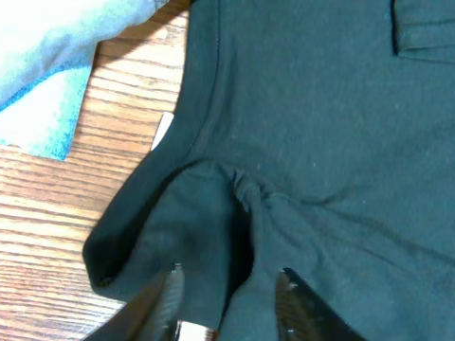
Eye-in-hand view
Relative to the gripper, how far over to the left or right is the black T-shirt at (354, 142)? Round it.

9 cm right to line up with the black T-shirt at (354, 142).

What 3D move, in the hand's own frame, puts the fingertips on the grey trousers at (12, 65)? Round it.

In the end effector's own frame, reaching the grey trousers at (12, 65) takes a move of 9 cm left, 6 cm up and 7 cm forward.

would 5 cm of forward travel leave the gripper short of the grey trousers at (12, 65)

Yes

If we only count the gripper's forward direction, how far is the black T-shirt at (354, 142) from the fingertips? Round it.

Roughly 13 cm.

